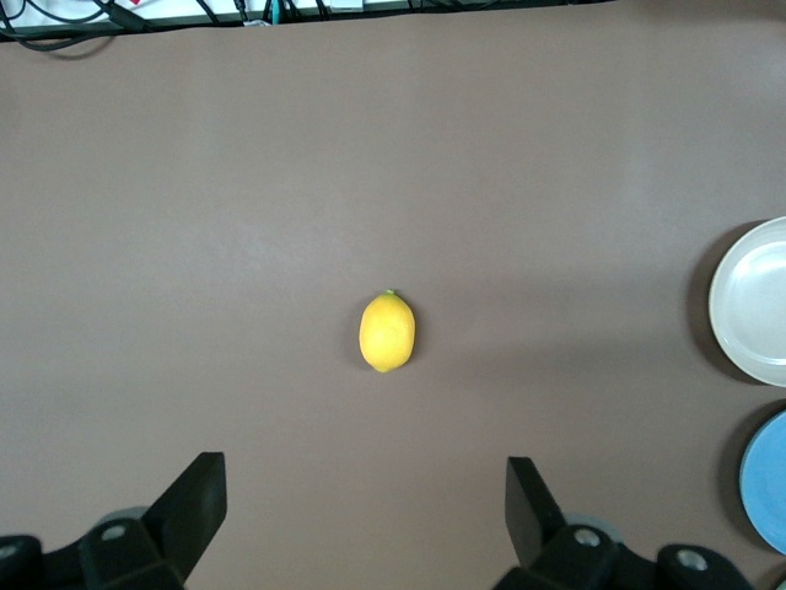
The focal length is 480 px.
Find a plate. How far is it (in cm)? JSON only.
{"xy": [749, 283], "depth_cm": 55.2}
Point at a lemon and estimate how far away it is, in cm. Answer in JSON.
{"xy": [386, 338], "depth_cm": 51.5}
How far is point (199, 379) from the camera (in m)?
0.585
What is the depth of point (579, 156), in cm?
55.8
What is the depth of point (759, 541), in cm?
57.5
